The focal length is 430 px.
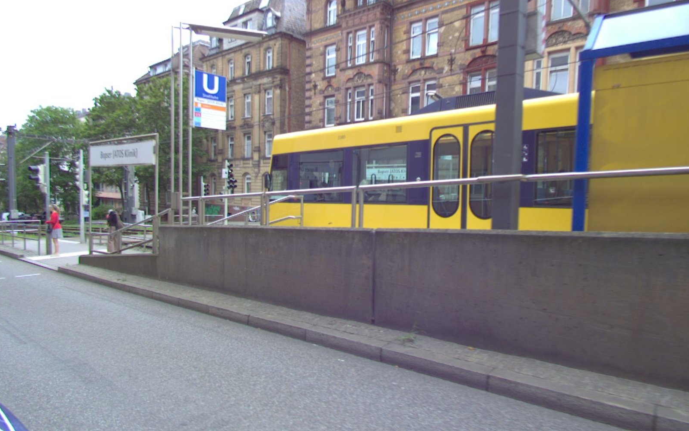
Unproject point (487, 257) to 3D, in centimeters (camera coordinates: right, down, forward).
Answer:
(132, 38, 399)

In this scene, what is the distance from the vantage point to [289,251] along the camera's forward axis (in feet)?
19.3

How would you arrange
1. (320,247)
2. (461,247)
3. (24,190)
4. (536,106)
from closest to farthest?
(461,247) < (320,247) < (536,106) < (24,190)

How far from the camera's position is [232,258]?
682 centimetres

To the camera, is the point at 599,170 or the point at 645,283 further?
the point at 599,170

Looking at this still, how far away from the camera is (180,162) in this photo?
324 inches

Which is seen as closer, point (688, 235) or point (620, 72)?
point (688, 235)

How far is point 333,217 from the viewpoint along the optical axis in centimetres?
960

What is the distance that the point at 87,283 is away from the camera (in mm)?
9557

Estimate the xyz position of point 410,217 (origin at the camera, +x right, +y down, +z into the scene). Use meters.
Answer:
(1.29, 0.03, 8.39)

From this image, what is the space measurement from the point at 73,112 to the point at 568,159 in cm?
6083

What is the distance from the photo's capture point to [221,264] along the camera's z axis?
698 cm

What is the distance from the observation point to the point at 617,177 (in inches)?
142

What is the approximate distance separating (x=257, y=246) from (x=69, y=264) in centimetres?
936

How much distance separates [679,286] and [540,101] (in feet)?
14.2

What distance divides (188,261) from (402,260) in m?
4.59

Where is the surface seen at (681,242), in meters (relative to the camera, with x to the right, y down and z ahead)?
(2.41, 0.19, 3.07)

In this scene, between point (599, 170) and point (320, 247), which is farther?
point (320, 247)

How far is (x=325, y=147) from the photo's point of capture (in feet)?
32.1

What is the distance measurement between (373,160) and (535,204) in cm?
572

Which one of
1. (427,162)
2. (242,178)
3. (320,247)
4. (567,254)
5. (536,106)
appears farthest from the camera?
(242,178)

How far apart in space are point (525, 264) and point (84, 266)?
11190mm

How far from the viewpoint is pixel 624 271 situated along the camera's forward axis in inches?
132
